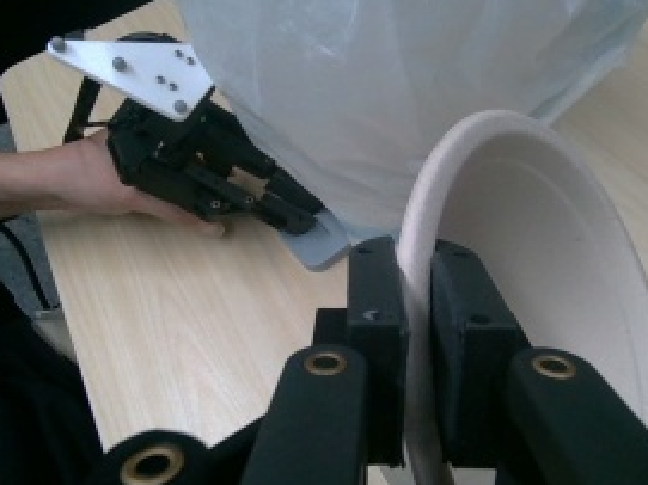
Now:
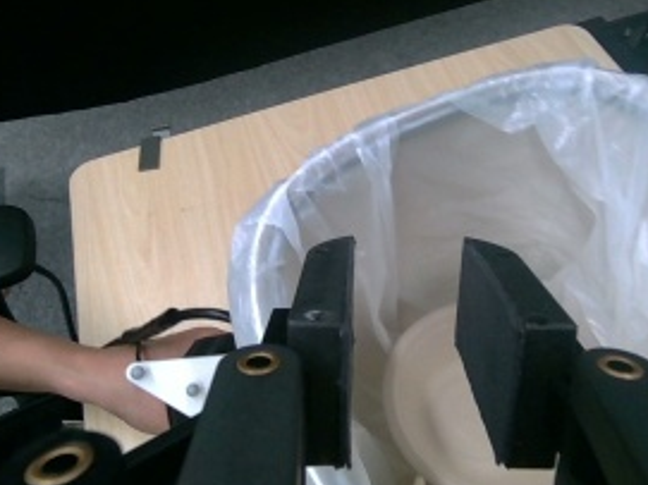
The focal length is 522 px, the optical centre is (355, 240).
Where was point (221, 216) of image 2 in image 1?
hidden
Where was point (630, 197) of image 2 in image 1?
out of view
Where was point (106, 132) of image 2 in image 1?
hidden
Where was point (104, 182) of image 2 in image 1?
[33, 77]
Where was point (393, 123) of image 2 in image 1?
out of view
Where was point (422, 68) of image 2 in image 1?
out of view
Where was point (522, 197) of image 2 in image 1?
out of view
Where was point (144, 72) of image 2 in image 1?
hidden
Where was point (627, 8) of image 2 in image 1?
out of view
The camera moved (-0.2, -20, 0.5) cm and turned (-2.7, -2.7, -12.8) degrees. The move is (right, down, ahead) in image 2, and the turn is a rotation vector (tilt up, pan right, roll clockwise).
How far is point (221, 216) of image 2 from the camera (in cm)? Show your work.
Same point in image 1: hidden, so can't triangulate
Depth ≈ 49.8 cm
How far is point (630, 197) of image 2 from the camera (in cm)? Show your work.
Same point in image 1: out of view, so can't triangulate
Depth ≈ 24.3 cm
